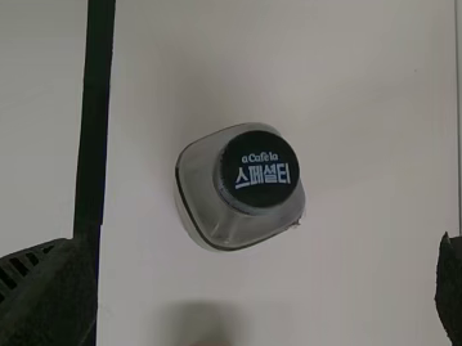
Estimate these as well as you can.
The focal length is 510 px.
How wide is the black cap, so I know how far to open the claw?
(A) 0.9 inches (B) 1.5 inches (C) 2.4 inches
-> B
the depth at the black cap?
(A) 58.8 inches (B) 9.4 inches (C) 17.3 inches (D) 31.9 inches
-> B
